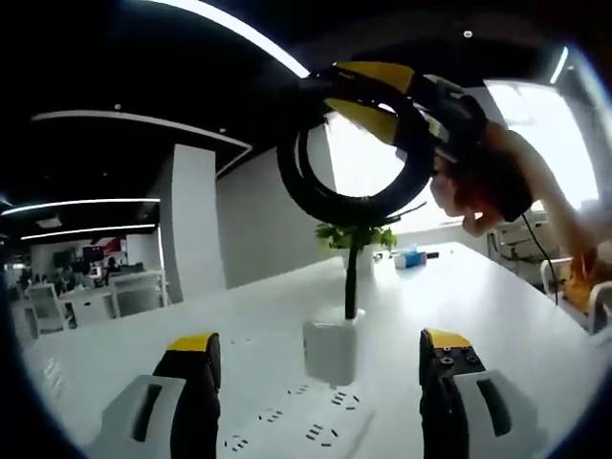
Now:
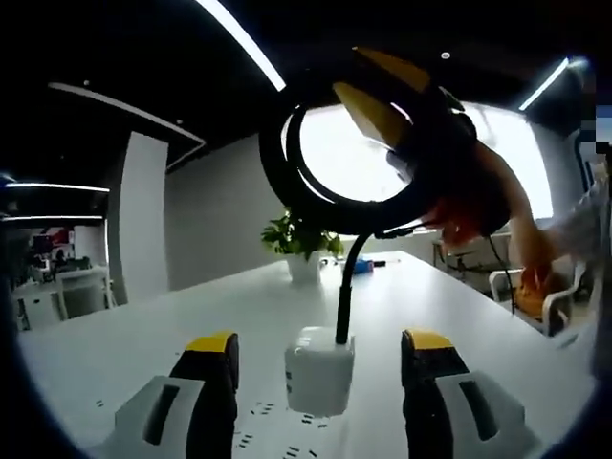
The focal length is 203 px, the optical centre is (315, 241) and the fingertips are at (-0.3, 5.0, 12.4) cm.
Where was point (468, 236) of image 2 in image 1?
[492, 222]
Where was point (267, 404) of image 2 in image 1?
[302, 385]
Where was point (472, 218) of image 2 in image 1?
[491, 202]
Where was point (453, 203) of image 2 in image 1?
[467, 188]
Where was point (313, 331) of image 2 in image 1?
[329, 310]
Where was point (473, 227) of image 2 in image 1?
[496, 211]
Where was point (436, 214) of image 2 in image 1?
[453, 201]
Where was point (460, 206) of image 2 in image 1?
[475, 190]
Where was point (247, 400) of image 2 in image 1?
[284, 381]
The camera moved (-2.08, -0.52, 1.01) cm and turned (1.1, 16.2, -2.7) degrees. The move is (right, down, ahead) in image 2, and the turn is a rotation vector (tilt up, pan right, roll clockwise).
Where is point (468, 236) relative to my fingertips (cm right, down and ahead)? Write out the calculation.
Match in image 1: (492, 222)
Lens distortion: too large to triangulate
Depth ≈ 14.0 cm
Right of the camera ≈ 13.3 cm
Down from the camera ≈ -0.4 cm
Offset = (right, down, depth) - fingertips = (13.3, -0.4, 14.0) - (-0.3, 5.0, 12.4) = (13.6, -5.4, 1.6) cm
Between the fingers? no
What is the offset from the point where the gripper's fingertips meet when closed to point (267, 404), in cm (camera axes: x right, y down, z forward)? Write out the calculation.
Match in image 1: (302, 385)
Lens distortion: too large to triangulate
Depth ≈ 16.4 cm
Right of the camera ≈ -5.3 cm
Down from the camera ≈ 17.9 cm
Offset = (right, down, depth) - fingertips = (-5.3, 17.9, 16.4) - (-0.3, 5.0, 12.4) = (-5.0, 12.9, 4.0) cm
Between the fingers? no
